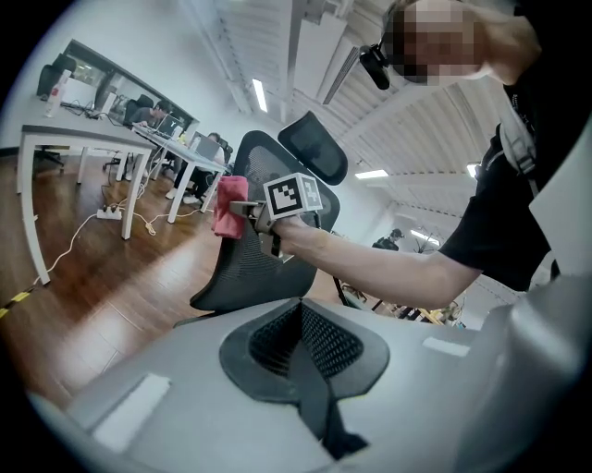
### Is the point at [199, 305] further back in the scene than the point at [363, 184]?
no

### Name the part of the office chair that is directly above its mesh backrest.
The headrest

### Give the depth of the headrest at [312, 149] relative to the camera. Reply in plain English.
I'd estimate 0.44 m.

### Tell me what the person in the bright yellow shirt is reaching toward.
The person reaching toward the office chair is wearing a black shirt, not a bright yellow one.

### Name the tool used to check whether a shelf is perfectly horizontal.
A spirit level

### Verify: the point at [252, 200] has smaller depth from the camera than the point at [388, 194].
yes

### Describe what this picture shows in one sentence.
A fisheye view of an office where a person in a black shirt, with a marker cube at their hand, holds a reddish cloth against a black mesh office chair.

